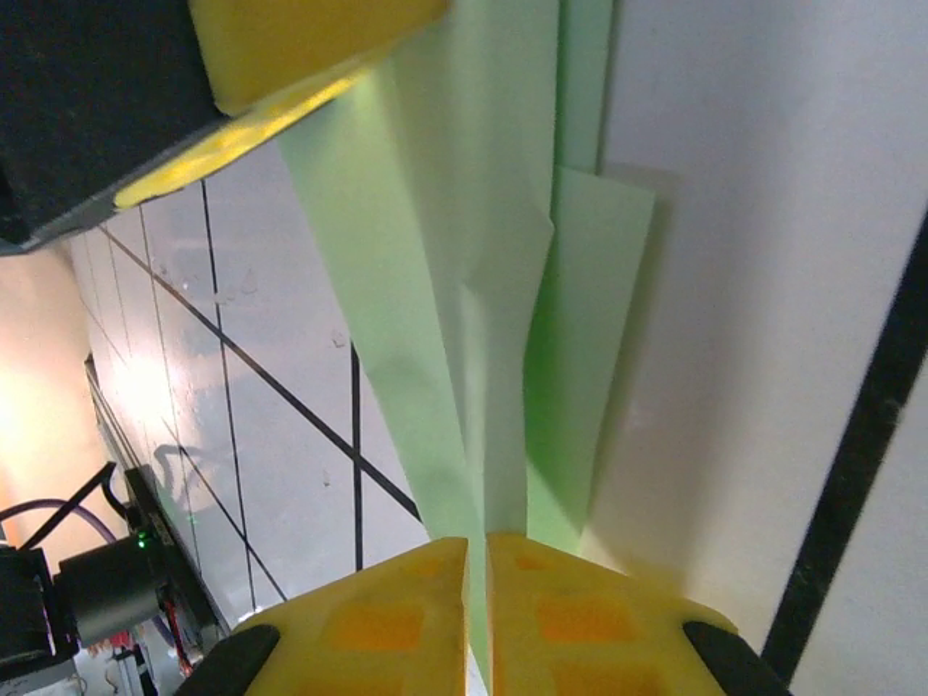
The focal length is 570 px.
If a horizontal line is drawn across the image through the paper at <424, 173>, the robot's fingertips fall below it.
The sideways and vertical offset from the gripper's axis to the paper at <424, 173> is 1 cm to the left and 6 cm up.
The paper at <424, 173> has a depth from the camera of 9 cm.
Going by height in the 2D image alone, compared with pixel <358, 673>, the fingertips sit higher.
